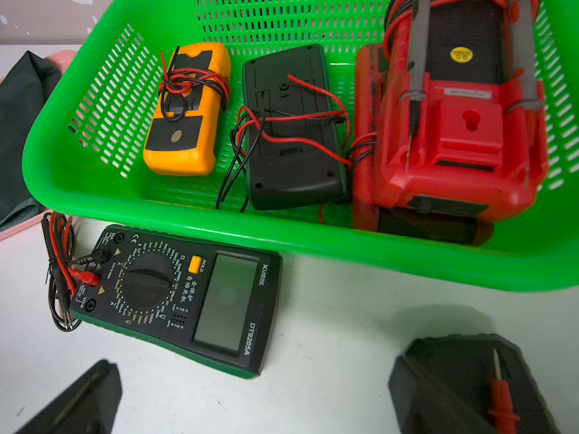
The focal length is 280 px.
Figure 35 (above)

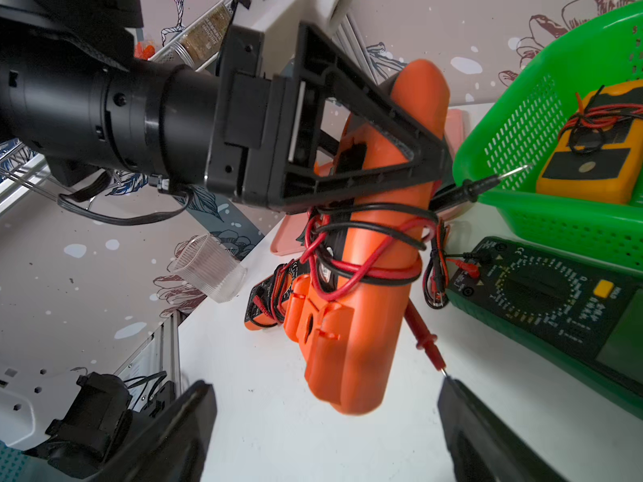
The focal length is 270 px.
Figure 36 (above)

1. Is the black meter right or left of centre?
right
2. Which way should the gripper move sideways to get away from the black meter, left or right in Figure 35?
right
